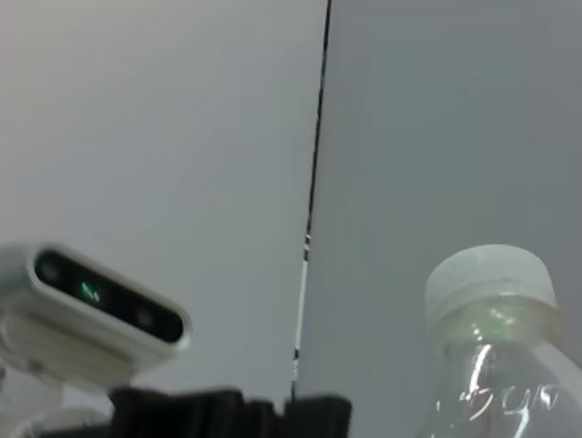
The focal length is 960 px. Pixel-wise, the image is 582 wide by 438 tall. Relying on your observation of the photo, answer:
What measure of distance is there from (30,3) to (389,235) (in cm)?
39.2

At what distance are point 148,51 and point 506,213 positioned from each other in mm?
397

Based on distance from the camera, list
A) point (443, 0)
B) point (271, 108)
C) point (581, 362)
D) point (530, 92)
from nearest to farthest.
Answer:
point (581, 362), point (530, 92), point (443, 0), point (271, 108)

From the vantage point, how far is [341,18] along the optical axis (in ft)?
3.38

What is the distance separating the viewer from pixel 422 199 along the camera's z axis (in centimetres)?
85.9

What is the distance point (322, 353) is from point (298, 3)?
1.219 ft

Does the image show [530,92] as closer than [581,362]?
No

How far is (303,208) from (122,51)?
239mm

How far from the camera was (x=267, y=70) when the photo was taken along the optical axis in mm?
1010

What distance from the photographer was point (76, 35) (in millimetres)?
925

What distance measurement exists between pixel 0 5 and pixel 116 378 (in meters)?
0.61

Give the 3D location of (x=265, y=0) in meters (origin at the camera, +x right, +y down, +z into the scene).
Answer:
(-0.026, -0.227, 1.018)

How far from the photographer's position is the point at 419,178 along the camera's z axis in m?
0.87

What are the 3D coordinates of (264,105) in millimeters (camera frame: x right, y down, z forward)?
(-28, -117, 1003)

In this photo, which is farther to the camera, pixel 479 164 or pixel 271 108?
pixel 271 108

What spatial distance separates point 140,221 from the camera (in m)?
0.93

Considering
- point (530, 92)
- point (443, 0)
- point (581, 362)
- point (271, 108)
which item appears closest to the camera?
point (581, 362)

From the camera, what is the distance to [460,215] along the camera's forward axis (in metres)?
0.81

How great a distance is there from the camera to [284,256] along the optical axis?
995 mm

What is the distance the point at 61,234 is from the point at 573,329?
470 mm

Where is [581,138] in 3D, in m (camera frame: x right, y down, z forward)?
(0.215, -0.059, 0.711)

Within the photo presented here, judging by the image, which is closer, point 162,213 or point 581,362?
point 581,362

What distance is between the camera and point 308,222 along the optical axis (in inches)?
39.83
